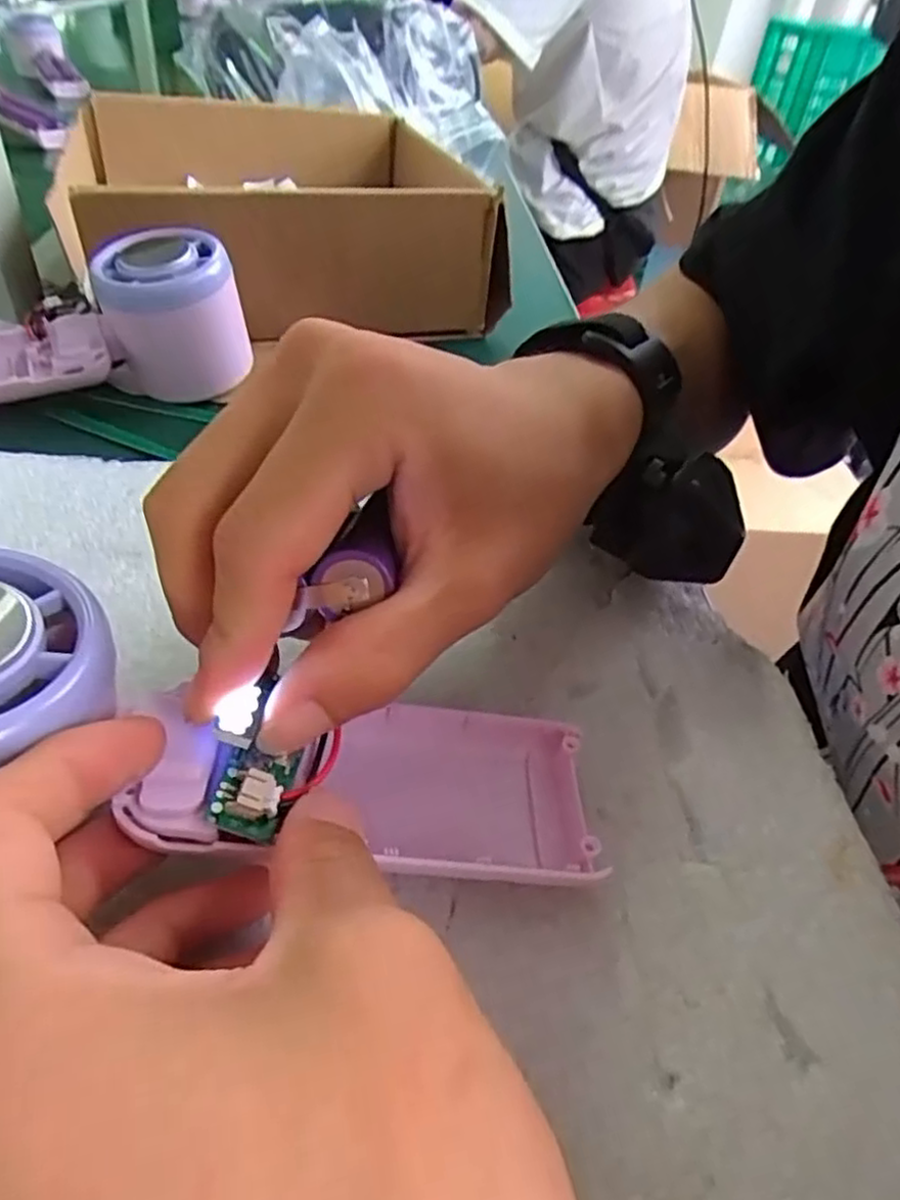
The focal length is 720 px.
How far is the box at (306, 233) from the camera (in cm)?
42.8
